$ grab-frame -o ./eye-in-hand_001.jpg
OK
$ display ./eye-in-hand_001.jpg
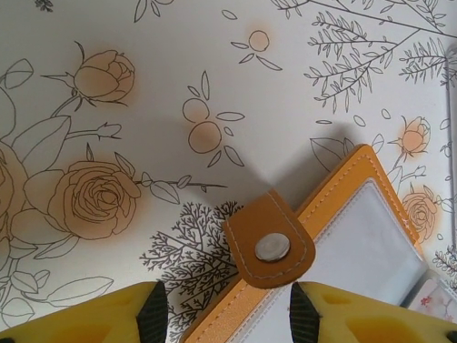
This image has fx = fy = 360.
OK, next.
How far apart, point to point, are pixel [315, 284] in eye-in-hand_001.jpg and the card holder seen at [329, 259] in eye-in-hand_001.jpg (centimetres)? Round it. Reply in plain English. It's about 6 cm.
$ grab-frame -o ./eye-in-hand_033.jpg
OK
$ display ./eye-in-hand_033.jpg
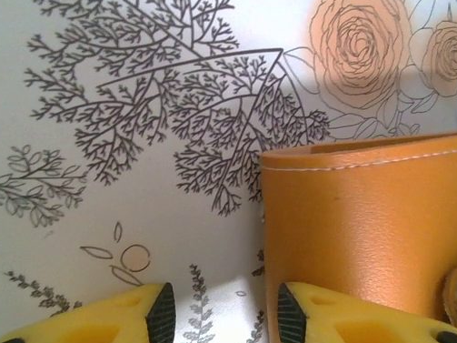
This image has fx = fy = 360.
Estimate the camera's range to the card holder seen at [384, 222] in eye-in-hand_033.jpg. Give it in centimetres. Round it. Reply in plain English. The depth is 10 cm.
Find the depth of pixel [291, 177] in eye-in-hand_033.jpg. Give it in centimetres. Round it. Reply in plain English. 10 cm, roughly.
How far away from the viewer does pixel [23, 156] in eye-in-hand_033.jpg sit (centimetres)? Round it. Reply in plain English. Approximately 8 cm.
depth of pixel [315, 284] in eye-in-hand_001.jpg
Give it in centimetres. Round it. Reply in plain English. Estimated at 9 cm.
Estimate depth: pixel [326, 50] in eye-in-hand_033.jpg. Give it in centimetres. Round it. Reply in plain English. About 10 cm from the camera.
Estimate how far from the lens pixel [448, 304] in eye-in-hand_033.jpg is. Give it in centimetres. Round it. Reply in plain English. Estimated at 11 cm.
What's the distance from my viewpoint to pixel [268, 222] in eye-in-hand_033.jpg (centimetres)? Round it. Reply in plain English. Pixel [268, 222] in eye-in-hand_033.jpg sits about 10 cm away.
